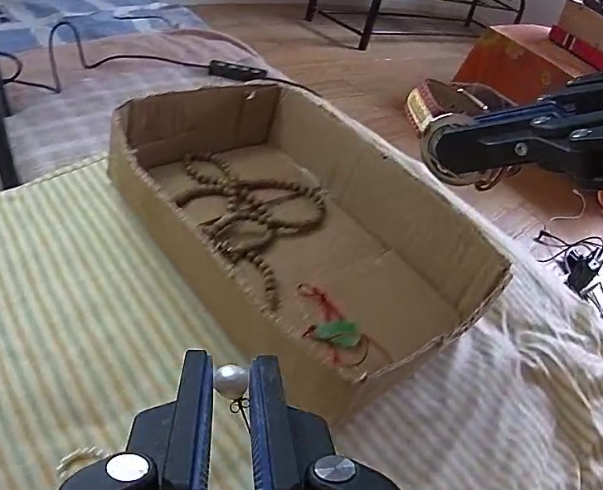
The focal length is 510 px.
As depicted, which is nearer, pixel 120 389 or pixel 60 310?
pixel 120 389

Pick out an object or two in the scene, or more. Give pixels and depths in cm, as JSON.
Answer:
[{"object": "round pearl", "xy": [231, 377], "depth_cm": 12.0}]

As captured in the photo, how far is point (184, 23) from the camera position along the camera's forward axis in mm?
738

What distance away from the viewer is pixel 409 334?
1.074 feet

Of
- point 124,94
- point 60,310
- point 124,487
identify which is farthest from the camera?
point 124,94

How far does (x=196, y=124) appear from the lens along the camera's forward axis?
0.401 metres

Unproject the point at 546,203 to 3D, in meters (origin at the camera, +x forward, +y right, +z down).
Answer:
(1.308, 0.687, -0.111)

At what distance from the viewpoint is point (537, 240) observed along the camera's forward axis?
1.145 meters

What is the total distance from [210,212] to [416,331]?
0.548ft

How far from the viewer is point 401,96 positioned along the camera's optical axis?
5.168ft

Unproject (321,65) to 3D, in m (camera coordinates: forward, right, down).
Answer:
(1.607, 0.076, -0.585)

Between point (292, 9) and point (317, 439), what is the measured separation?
7.349ft

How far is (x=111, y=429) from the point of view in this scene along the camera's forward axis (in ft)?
0.760

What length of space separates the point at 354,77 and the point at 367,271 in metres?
1.356

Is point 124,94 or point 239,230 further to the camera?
point 124,94

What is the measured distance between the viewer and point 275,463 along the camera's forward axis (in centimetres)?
8.0

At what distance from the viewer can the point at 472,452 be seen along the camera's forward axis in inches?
10.91

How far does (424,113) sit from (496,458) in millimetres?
206
